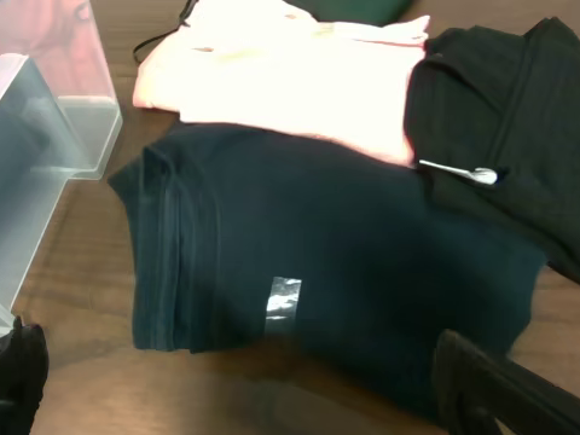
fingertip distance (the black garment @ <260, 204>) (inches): 4.0
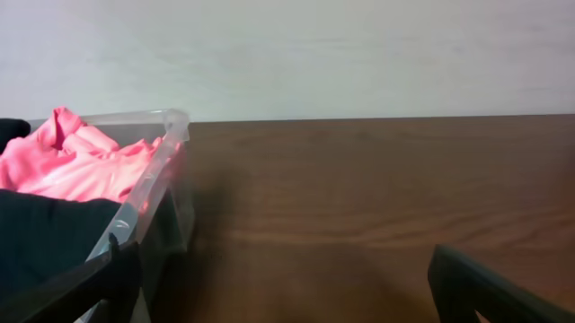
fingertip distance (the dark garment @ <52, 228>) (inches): 7.8
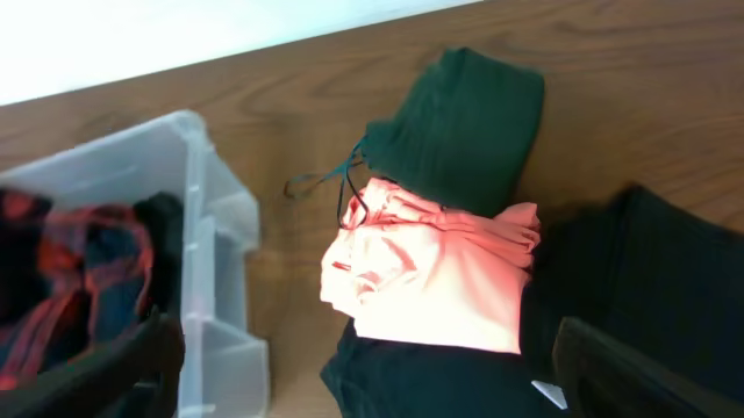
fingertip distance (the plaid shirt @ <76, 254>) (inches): 14.6
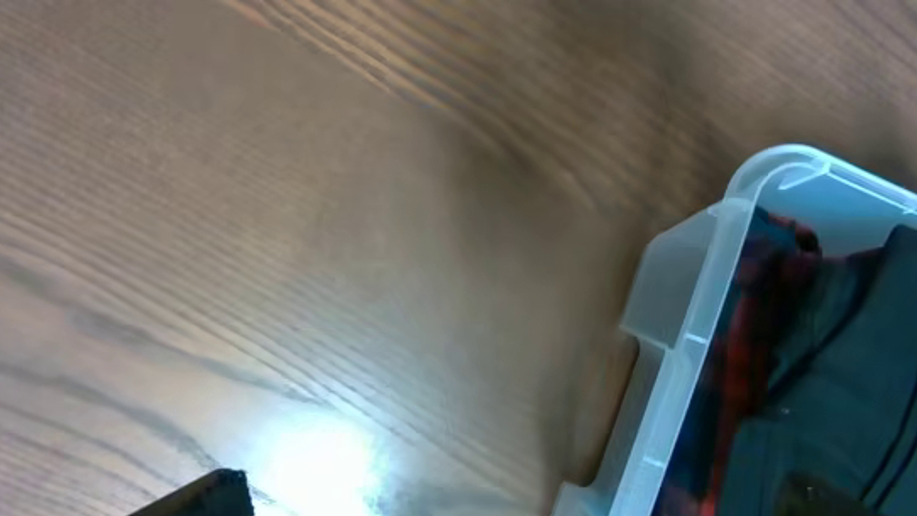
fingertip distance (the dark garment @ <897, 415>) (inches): 7.6
